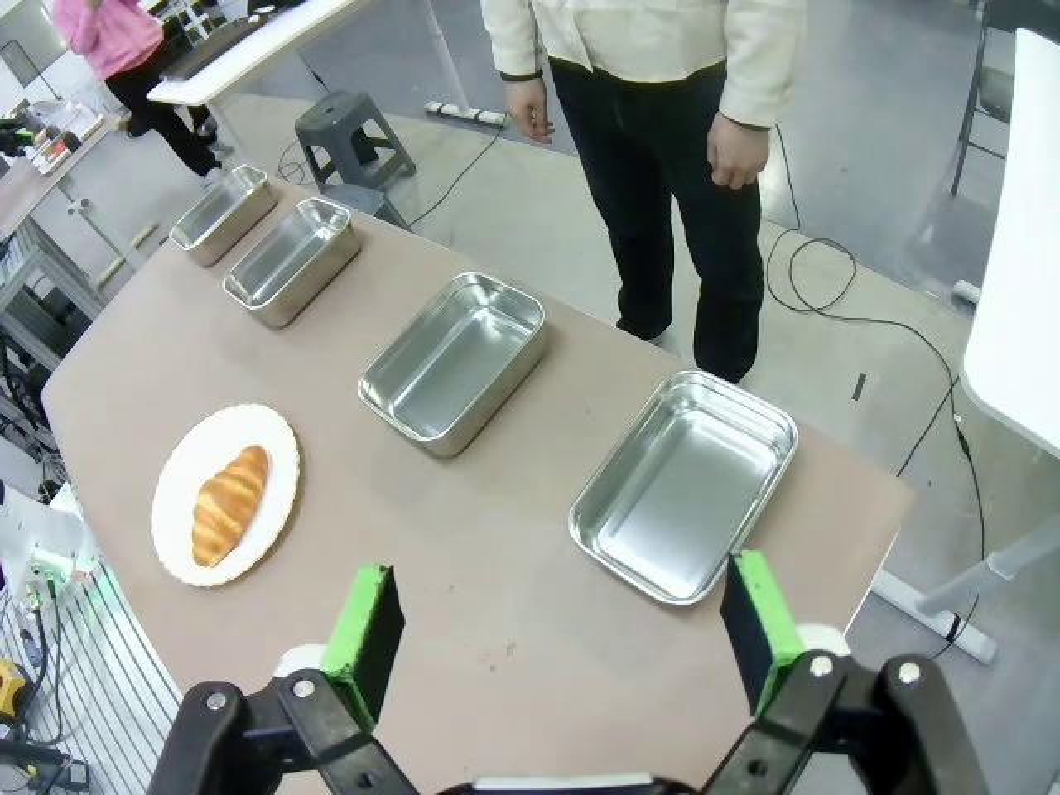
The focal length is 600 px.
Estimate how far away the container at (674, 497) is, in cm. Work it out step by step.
Physical size ~ 18.5 cm
Edge pixels: (623, 576), (742, 391)
Size in the image = sqrt((742 - 623)**2 + (576 - 391)**2) = 220 px
Distance from the camera = focal length * physical size / size in the image = 600 * 18.5 / 220 = 50.5 cm
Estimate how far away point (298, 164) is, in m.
2.67
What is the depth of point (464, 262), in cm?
71.0
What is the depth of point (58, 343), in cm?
200.3
